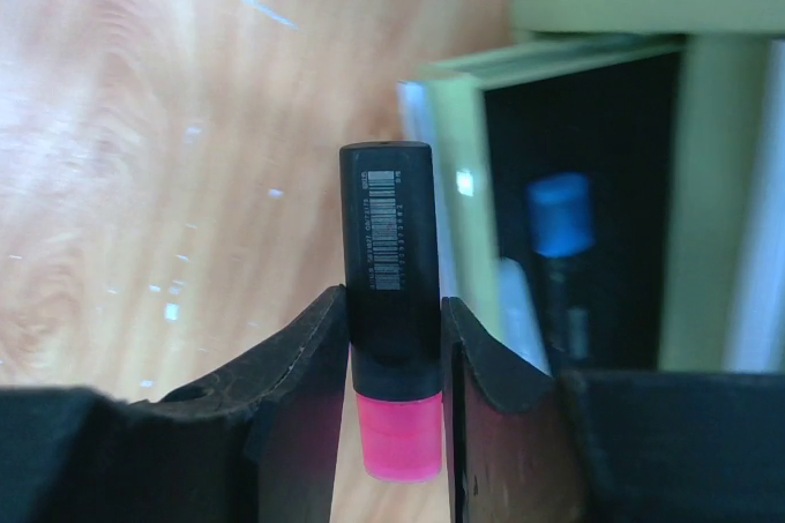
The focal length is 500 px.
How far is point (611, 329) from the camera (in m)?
0.259
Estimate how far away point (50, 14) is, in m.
0.165
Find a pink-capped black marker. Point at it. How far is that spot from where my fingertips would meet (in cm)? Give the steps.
Where the fingertips would meet: at (394, 303), depth ≈ 14.9 cm
Pink-capped black marker: at (387, 167), depth ≈ 12.8 cm
Forward = object depth - fingertip depth = 12.8 - 14.9 = -2.1 cm
Right of the fingertips ≈ -0.1 cm
Down from the fingertips ≈ -3.7 cm
Straight-line distance = sqrt(forward^2 + right^2 + down^2) = sqrt((-2.1)^2 + (-0.1)^2 + (-3.7)^2) = 4.3 cm
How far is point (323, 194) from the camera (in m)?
0.219
